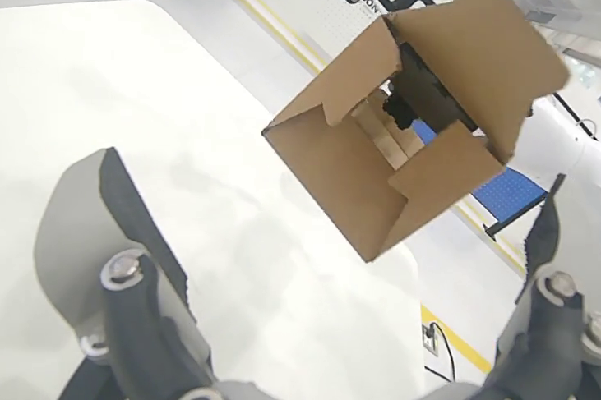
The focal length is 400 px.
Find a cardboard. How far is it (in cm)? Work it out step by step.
Position in the image: (372, 174)
Edges: (360, 33), (482, 184)
Size in the image = sqrt((482 - 360)^2 + (184 - 33)^2) = 194 px
Real size ≈ 7.9 cm
Distance from the camera = focal length * real size / size in the image = 400 * 7.9 / 194 = 16.3 cm
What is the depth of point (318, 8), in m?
2.991
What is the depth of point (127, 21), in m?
0.487
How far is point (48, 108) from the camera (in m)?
0.318
